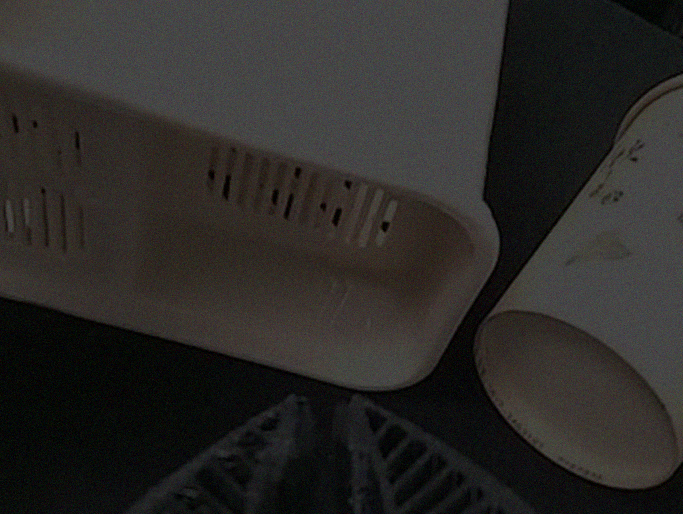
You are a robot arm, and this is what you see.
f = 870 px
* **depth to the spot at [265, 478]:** 4 in
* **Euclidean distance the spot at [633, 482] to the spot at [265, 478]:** 5 in
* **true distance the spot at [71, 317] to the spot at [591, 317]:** 5 in
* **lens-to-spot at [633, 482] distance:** 8 in
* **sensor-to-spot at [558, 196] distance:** 11 in
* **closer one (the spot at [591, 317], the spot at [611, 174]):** the spot at [591, 317]
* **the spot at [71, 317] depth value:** 8 in
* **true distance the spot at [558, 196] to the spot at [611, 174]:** 3 in
